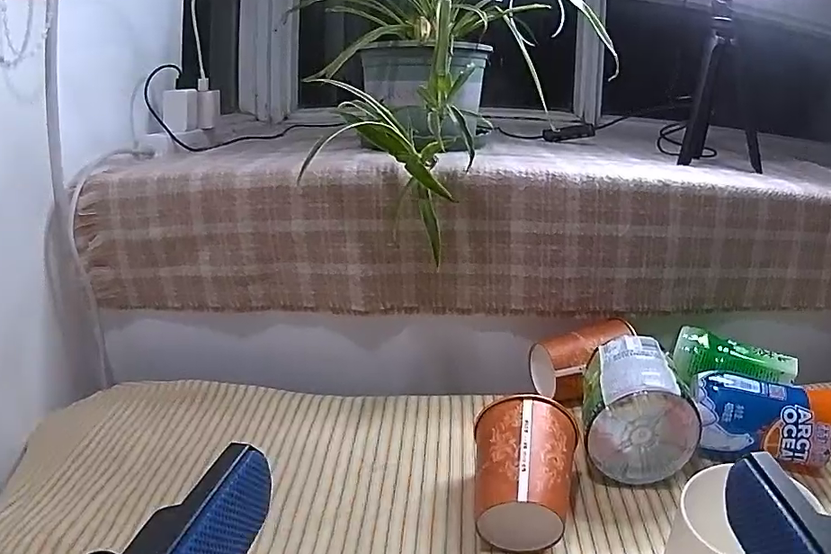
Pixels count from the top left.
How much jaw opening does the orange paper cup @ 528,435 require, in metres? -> 0.057 metres
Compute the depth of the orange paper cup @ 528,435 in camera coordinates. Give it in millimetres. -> 324 millimetres
